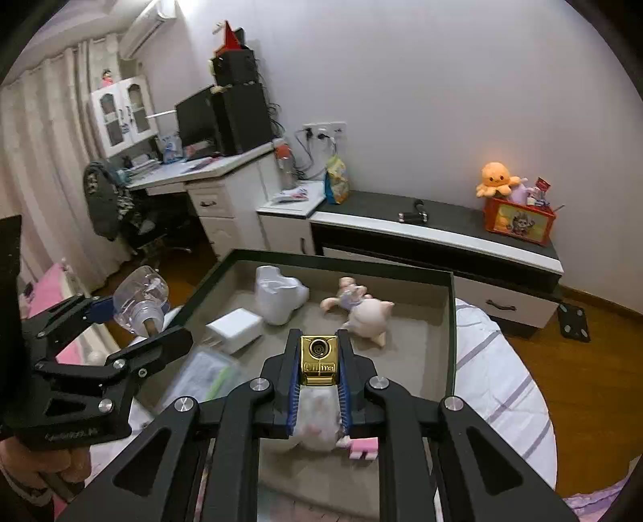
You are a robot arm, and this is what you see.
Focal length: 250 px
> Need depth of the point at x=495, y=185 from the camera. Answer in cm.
Depth: 76.2 cm.
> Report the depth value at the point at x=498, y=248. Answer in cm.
Roughly 77.5 cm.
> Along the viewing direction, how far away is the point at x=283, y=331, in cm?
It's 27.4 cm away.
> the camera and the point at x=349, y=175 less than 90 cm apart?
No
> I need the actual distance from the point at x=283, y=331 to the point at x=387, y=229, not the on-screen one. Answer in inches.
Straight line: 31.5 in.
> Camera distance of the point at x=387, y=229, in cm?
Maybe 96.3 cm.
